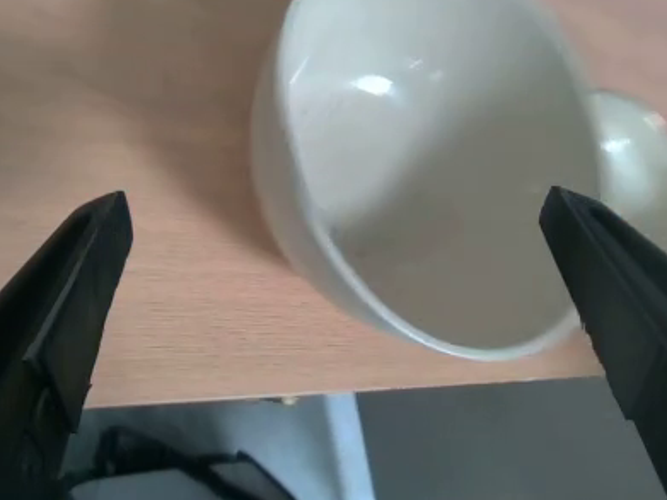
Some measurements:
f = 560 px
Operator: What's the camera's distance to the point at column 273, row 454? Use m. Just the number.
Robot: 0.994
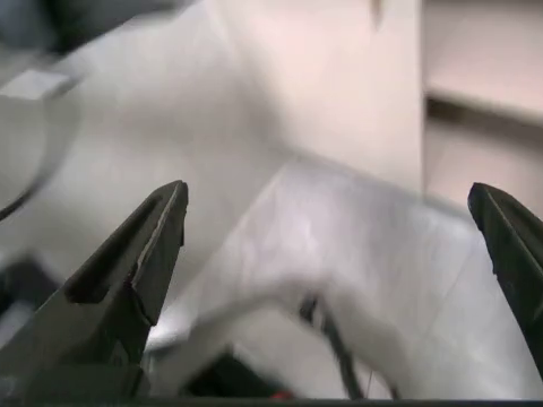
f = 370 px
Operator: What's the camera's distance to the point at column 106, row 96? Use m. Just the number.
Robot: 0.624
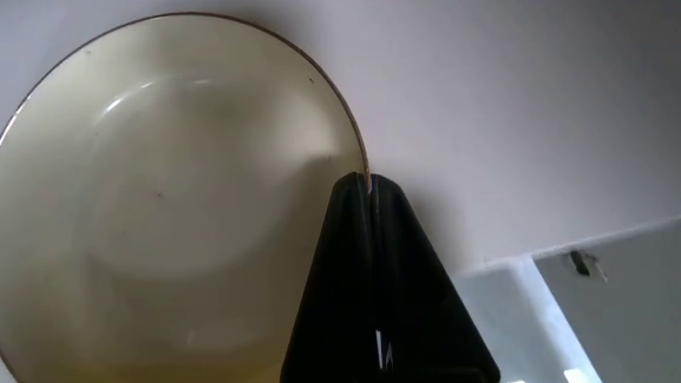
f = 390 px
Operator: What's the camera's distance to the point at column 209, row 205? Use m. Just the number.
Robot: 0.159
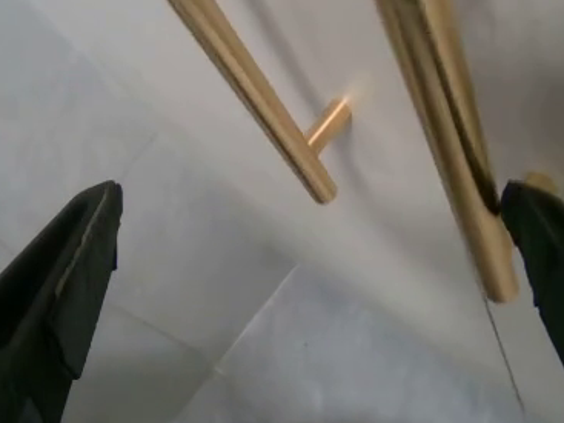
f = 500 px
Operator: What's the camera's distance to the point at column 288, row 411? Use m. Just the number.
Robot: 0.766
